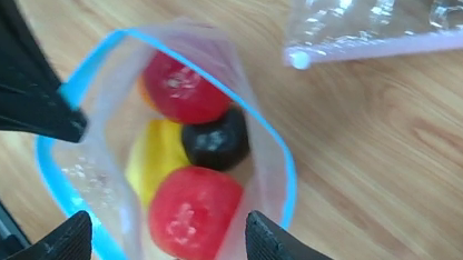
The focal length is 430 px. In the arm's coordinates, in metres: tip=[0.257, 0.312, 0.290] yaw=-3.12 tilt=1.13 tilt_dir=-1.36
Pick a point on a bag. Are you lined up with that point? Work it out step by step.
Bag: pixel (91, 176)
Going straight down, the gripper lands at: (283, 248)
Offset right in the picture ≈ -0.081 m
Offset up in the picture ≈ 0.037 m
Picture right, in the arm's axes = (cos(yaw), sin(yaw)) = (cos(-3.12), sin(-3.12)) = (-1.000, -0.022)
Picture up, in the arm's axes = (-sin(yaw), cos(yaw)) = (0.022, -1.000)
Move = offset right × picture right + offset up × picture up = -0.081 × (-1.000, -0.022) + 0.037 × (0.022, -1.000) = (0.082, -0.035) m
New position = tip + move = (0.257, 0.312) + (0.082, -0.035) = (0.339, 0.277) m
Length of the move = √(0.082² + (-0.035)²) = 0.089 m
Lined up (within 0.02 m)? 0.089 ≥ 0.02, so no
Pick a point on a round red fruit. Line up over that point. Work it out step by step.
Round red fruit: pixel (195, 202)
Going straight down, the gripper lands at: (283, 248)
Offset right in the picture ≈ -0.046 m
Offset up in the picture ≈ 0.030 m
Picture right, in the arm's axes = (cos(yaw), sin(yaw)) = (cos(-3.12), sin(-3.12)) = (-1.000, -0.022)
Picture up, in the arm's axes = (-sin(yaw), cos(yaw)) = (0.022, -1.000)
Move = offset right × picture right + offset up × picture up = -0.046 × (-1.000, -0.022) + 0.030 × (0.022, -1.000) = (0.047, -0.029) m
New position = tip + move = (0.257, 0.312) + (0.047, -0.029) = (0.304, 0.283) m
Length of the move = √(0.047² + (-0.029)²) = 0.055 m
Lined up to begin with (within 0.02 m)? 0.055 ≥ 0.02, so no
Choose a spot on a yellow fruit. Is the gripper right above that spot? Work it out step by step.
Yellow fruit: pixel (158, 153)
Going straight down, the gripper lands at: (283, 248)
Offset right in the picture ≈ -0.099 m
Offset up in the picture ≈ 0.085 m
Picture right, in the arm's axes = (cos(yaw), sin(yaw)) = (cos(-3.12), sin(-3.12)) = (-1.000, -0.022)
Picture up, in the arm's axes = (-sin(yaw), cos(yaw)) = (0.022, -1.000)
Move = offset right × picture right + offset up × picture up = -0.099 × (-1.000, -0.022) + 0.085 × (0.022, -1.000) = (0.101, -0.083) m
New position = tip + move = (0.257, 0.312) + (0.101, -0.083) = (0.358, 0.229) m
Length of the move = √(0.101² + (-0.083)²) = 0.131 m
Lined up (within 0.02 m)? 0.131 ≥ 0.02, so no
